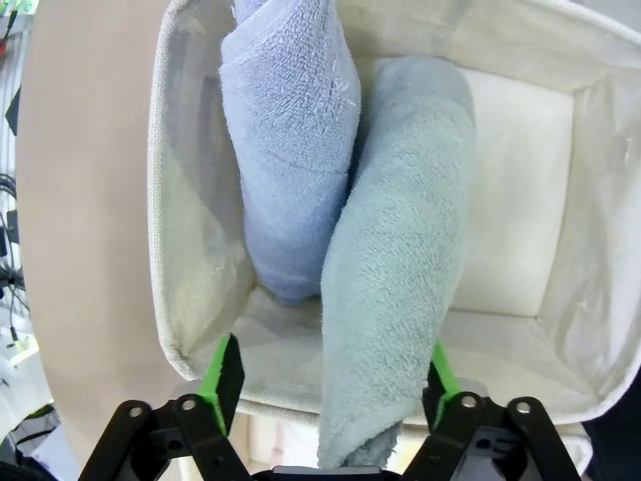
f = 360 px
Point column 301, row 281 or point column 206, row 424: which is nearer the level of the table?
point column 301, row 281
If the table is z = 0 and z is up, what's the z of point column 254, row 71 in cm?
14.8
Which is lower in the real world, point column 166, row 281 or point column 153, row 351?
point column 153, row 351
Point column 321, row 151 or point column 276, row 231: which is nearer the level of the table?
point column 276, row 231
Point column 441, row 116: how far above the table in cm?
9.8
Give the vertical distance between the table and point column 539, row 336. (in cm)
3.0
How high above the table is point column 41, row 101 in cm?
0.0
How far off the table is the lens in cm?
28.7
